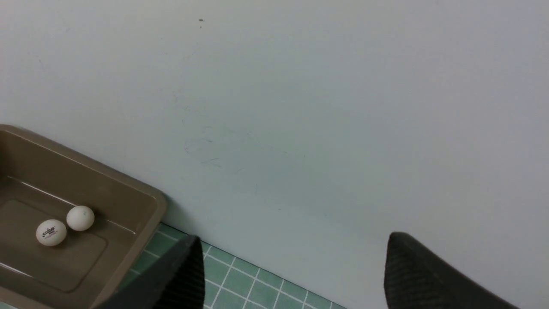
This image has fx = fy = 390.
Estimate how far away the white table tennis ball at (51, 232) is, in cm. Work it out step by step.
True size ≈ 3.9 cm
Edge pixels: (51, 219), (51, 246)
Size in the image = 246 - 219 = 27 px
Depth = focal length · true size / size in the image = 390 · 3.9 / 27 = 56.3 cm
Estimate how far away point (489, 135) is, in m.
0.41
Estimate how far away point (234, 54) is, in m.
0.43
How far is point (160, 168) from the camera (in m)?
0.60
